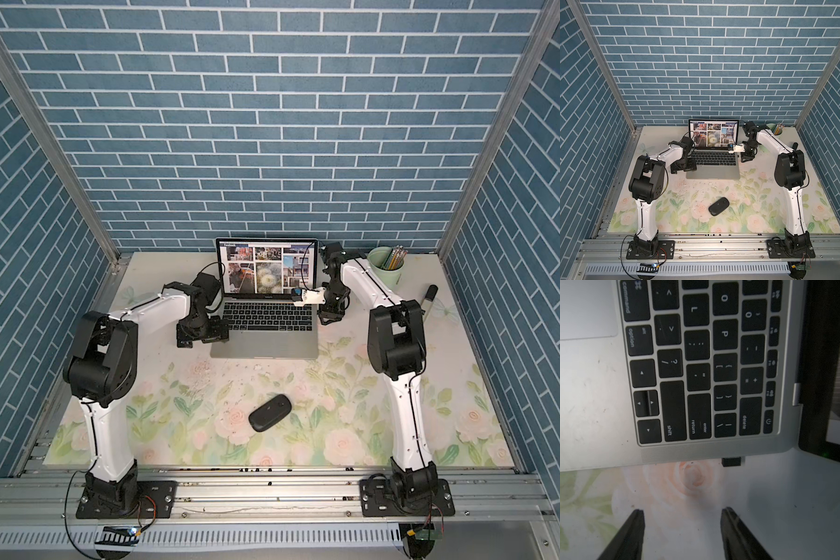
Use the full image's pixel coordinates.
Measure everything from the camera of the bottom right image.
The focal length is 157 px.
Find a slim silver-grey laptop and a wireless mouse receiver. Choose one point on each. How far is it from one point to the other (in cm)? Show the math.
Slim silver-grey laptop: pixel (561, 401), depth ≈ 11.0 cm
Wireless mouse receiver: pixel (732, 462), depth ≈ 13.0 cm
Difference across the image ≈ 13.4 cm
Depth difference = 13.0 - 11.0 = 2.0 cm
Total distance = √(difference across the image² + depth difference²) = √(13.4² + 2.0²) = 13.5 cm
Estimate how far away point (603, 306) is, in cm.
9.9
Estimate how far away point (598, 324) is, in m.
0.101
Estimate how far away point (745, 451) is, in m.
0.124
